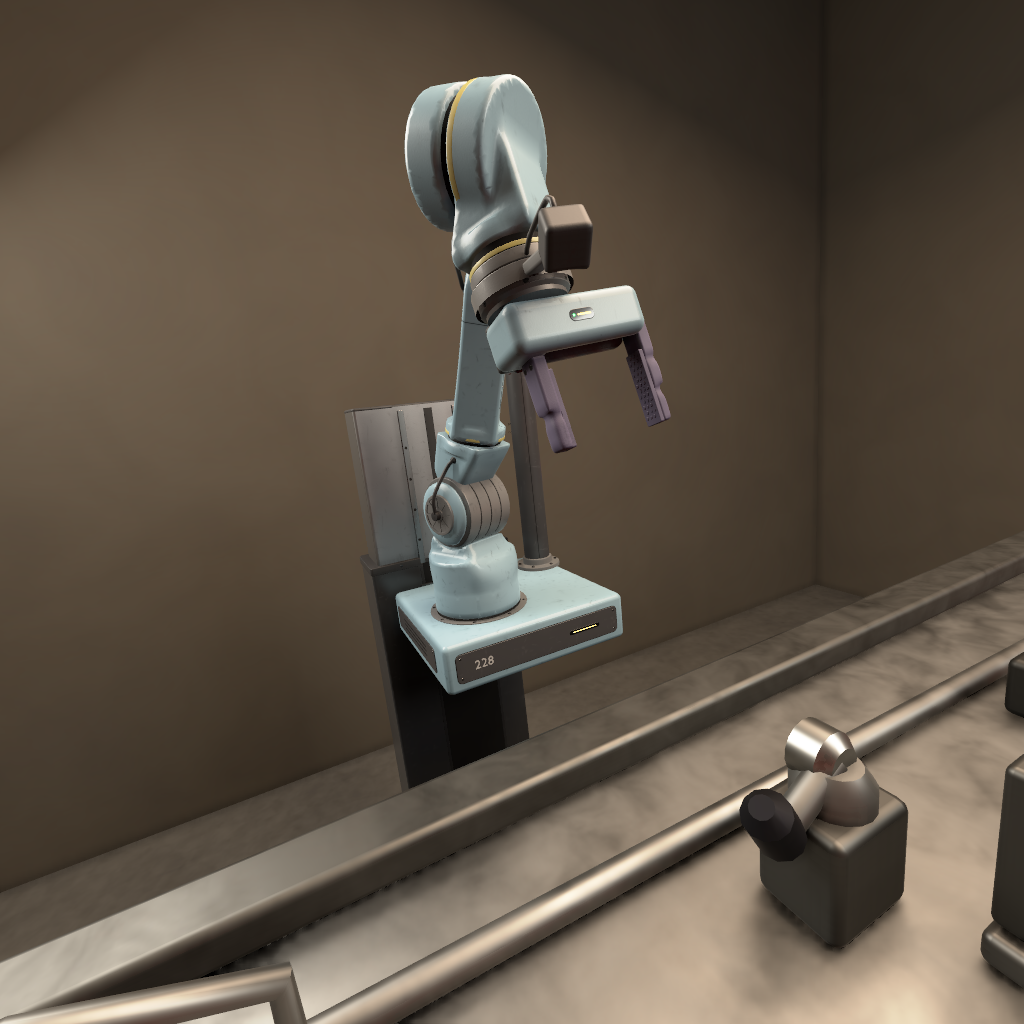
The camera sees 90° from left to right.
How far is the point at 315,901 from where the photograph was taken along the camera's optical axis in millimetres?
372

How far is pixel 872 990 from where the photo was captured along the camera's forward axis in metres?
0.300

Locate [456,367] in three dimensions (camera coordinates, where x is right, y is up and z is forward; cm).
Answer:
(-20.1, 52.3, 185.4)

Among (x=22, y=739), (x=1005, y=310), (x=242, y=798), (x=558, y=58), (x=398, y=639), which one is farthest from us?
(x=1005, y=310)

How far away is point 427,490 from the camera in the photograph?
2.730ft

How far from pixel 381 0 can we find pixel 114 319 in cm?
127.3

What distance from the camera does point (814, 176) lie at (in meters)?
2.519

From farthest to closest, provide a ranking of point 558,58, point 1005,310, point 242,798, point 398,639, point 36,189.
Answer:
point 1005,310 > point 558,58 > point 242,798 > point 36,189 > point 398,639

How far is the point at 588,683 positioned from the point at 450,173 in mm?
2149

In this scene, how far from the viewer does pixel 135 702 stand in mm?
1555

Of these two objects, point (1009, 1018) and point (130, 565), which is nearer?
point (1009, 1018)

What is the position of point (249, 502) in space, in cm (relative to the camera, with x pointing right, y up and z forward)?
(-82.8, 3.0, 161.8)

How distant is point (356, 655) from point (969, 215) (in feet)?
9.719

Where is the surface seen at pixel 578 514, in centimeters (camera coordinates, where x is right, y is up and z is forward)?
(28.2, -1.1, 217.7)

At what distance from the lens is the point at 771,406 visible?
260.9 centimetres

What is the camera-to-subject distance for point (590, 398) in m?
2.124

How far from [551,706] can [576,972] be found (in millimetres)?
1820

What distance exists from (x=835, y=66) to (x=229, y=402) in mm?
3065

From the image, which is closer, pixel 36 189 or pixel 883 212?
pixel 36 189

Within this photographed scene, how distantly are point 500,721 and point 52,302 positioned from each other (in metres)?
1.574

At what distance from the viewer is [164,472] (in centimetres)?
150.8

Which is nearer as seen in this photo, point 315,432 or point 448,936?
point 448,936

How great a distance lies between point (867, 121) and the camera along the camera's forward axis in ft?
7.624
